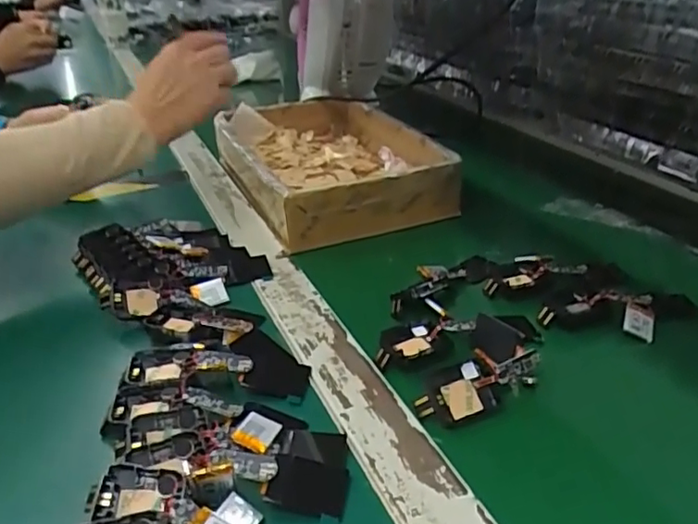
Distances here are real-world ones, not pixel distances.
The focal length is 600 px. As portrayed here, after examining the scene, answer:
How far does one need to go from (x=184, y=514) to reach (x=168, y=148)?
52.4cm

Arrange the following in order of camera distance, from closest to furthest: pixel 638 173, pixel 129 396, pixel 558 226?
pixel 129 396
pixel 558 226
pixel 638 173

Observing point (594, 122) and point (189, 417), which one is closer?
point (189, 417)

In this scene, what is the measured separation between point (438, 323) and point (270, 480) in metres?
0.164

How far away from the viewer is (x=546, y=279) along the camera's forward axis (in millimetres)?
456

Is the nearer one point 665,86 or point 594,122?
point 665,86

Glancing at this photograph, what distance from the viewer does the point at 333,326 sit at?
41.4cm

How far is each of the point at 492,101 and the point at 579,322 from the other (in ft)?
1.746

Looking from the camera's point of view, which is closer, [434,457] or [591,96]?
[434,457]

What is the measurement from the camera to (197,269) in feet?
1.515

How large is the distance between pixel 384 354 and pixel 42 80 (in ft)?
3.786

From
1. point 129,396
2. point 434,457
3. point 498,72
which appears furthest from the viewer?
point 498,72

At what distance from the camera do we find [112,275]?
0.451 metres

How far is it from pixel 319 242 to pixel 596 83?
0.386 m

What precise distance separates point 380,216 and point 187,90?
24.6 cm

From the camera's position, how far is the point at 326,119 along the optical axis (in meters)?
0.747

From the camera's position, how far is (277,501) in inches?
11.07

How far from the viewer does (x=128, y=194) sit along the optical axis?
2.182 feet

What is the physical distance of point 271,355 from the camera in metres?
0.378

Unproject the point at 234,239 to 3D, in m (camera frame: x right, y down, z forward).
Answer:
(-0.102, -0.020, 0.535)

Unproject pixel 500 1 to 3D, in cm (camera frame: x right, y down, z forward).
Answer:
(20.7, -35.6, 82.3)

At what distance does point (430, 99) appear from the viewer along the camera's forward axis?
36.39 inches

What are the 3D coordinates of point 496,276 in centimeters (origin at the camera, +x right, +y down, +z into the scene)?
(11.4, 1.1, 46.5)
